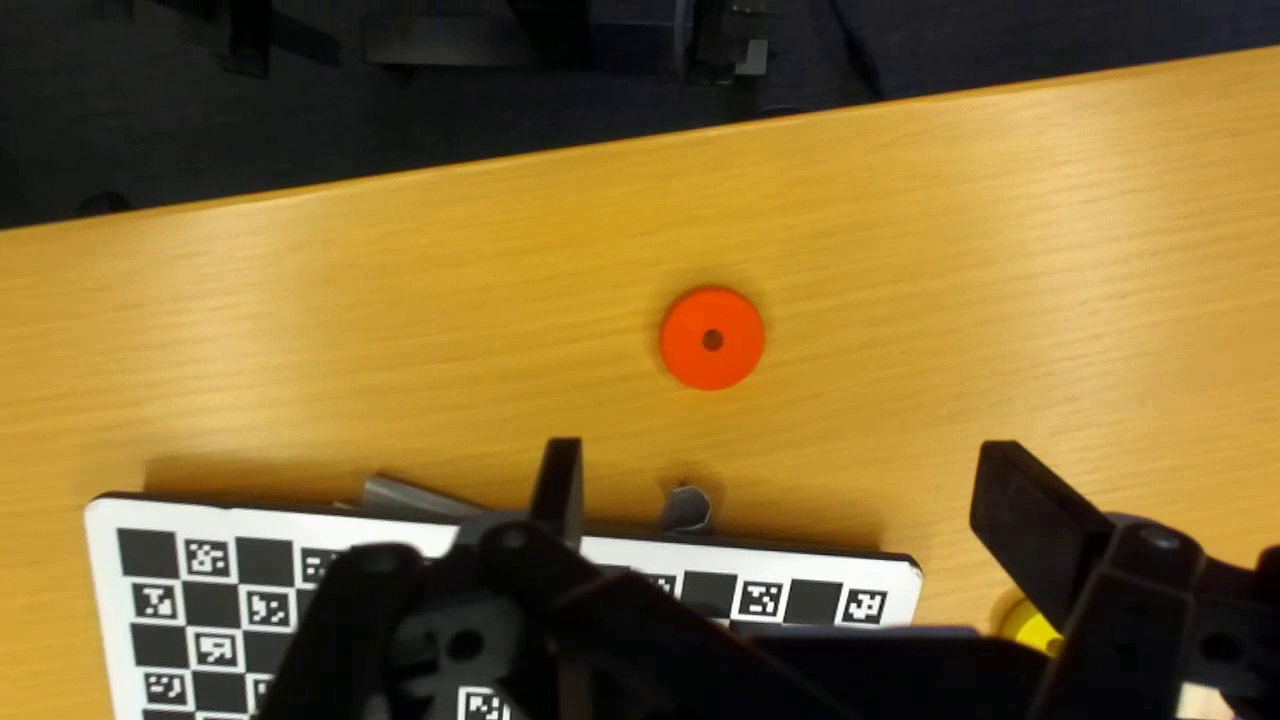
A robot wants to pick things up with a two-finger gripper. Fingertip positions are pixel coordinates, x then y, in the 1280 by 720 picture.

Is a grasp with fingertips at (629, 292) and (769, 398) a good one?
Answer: Yes

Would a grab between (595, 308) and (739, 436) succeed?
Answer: No

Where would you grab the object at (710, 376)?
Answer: [[637, 374], [782, 298]]

